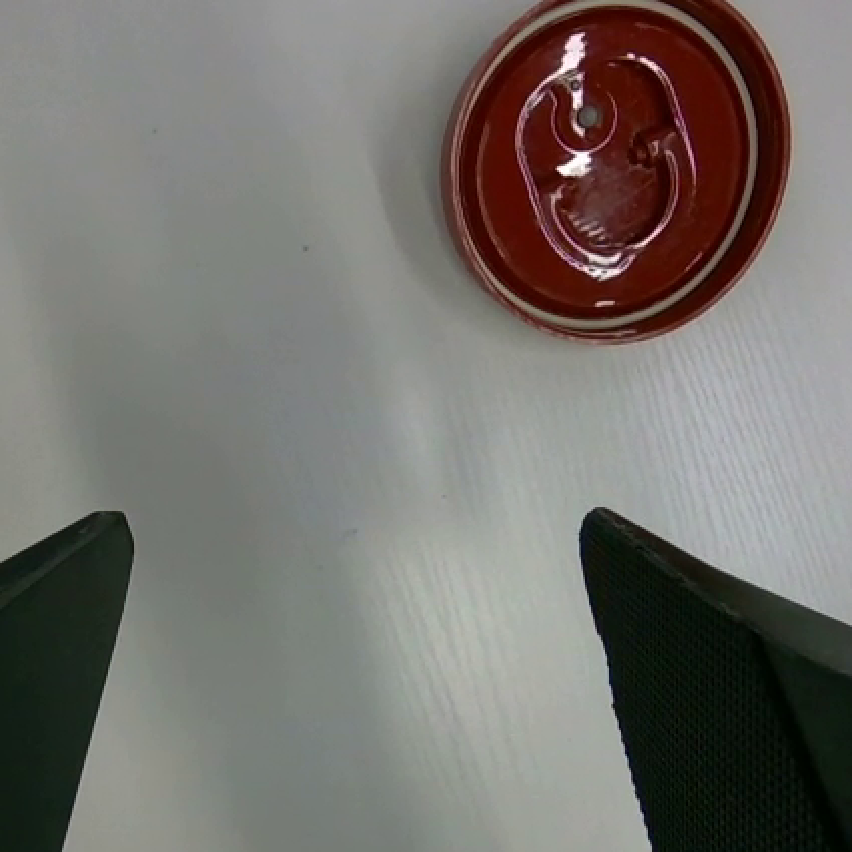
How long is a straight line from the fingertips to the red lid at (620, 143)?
about 0.19 m
